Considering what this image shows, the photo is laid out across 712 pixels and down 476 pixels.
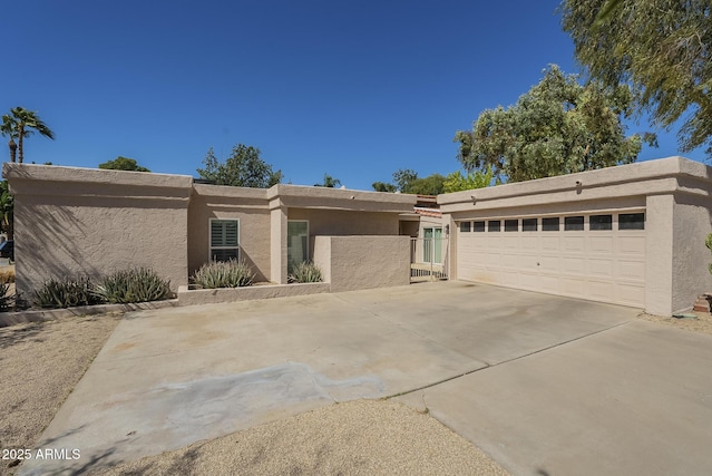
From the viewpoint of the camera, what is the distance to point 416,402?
409 cm

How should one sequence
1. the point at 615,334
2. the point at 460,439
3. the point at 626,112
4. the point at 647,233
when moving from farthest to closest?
1. the point at 626,112
2. the point at 647,233
3. the point at 615,334
4. the point at 460,439

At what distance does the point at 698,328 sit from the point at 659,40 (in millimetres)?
7102

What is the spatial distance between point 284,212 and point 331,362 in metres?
7.28

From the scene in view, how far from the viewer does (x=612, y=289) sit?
30.6 feet

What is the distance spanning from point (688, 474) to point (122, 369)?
6.57 meters

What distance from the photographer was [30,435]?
3.50 m

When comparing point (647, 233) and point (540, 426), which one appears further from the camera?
point (647, 233)

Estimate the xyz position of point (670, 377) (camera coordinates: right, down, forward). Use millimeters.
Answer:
(4362, 1935, 4891)

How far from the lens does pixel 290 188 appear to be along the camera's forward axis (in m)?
11.7

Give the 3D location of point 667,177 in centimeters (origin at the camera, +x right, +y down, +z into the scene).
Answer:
(706, -136, 797)

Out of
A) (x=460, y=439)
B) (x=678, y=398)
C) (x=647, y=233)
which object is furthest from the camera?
(x=647, y=233)

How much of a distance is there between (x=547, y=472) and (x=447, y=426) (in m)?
0.93

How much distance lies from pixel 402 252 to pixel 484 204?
3373 millimetres

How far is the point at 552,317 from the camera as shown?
8.13 meters

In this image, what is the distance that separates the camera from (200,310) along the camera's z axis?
29.1ft

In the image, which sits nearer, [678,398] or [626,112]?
[678,398]

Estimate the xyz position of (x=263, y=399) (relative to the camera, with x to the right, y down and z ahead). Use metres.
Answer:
(-1.09, 1.91, 4.17)

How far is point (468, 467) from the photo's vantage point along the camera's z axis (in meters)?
3.00

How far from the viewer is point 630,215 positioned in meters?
8.99

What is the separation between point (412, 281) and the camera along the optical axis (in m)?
13.8

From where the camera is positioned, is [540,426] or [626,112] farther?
[626,112]

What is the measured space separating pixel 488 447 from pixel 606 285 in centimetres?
825
